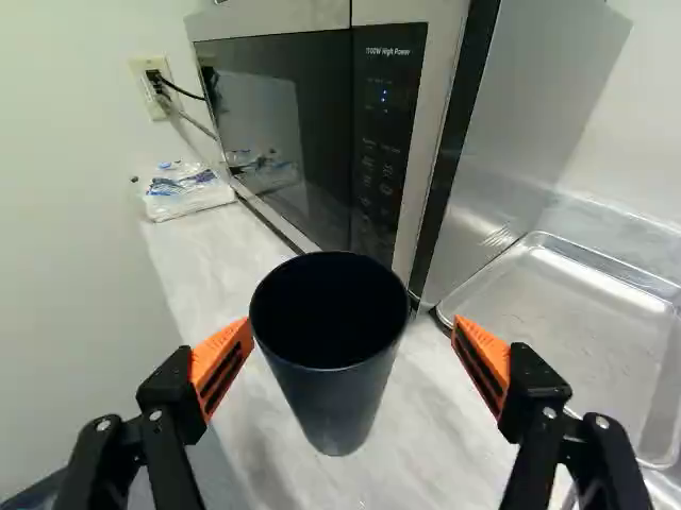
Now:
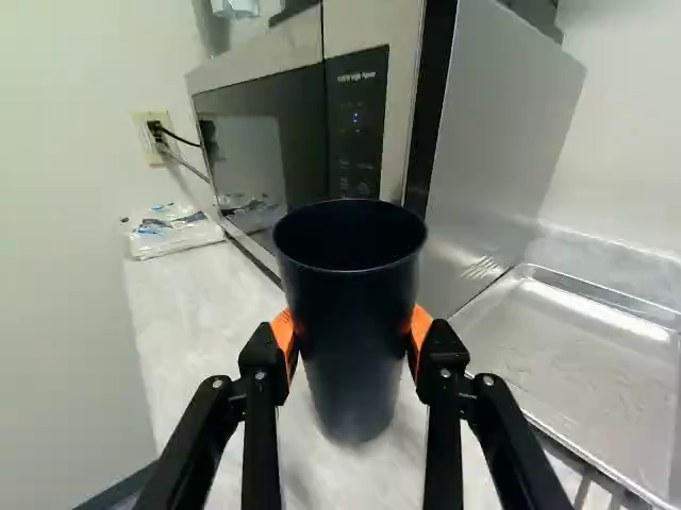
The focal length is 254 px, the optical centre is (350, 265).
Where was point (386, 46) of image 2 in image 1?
[425, 24]
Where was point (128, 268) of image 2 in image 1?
[146, 230]
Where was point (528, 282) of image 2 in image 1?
[538, 249]
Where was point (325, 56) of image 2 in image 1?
[352, 23]
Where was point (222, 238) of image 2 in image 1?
[234, 199]
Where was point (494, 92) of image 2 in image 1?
[532, 66]
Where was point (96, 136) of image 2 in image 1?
[95, 90]
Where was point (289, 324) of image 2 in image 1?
moved
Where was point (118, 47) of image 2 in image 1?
out of view
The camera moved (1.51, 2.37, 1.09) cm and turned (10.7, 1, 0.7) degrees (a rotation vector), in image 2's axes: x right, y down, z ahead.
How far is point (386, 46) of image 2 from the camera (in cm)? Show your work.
Same point in image 1: (425, 24)
Lens distortion: small
Corrected for the turn = (425, 24) rotated by (-10.7, -1, -0.7) degrees = (408, 101)
Parallax in y = 101 − 46 = 55 px
Pixels from centre = 101 − 265 = -164 px
Depth = (focal length × move down − pixels from centre × move ahead) / parallax = (254 × 2.37 − (-164) × 1.09) / 55 = (601.98 − (-178.76)) / 55 = 780.74 / 55 = 14.2 cm
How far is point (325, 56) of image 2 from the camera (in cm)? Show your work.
Same point in image 1: (352, 23)
Lens distortion: small
Corrected for the turn = (352, 23) rotated by (-10.7, -1, -0.7) degrees = (345, 101)
Parallax in y = 101 − 56 = 45 px
Pixels from centre = 101 − 265 = -164 px
Depth = (focal length × move down − pixels from centre × move ahead) / parallax = (254 × 2.37 − (-164) × 1.09) / 45 = (601.98 − (-178.76)) / 45 = 780.74 / 45 = 17.3 cm
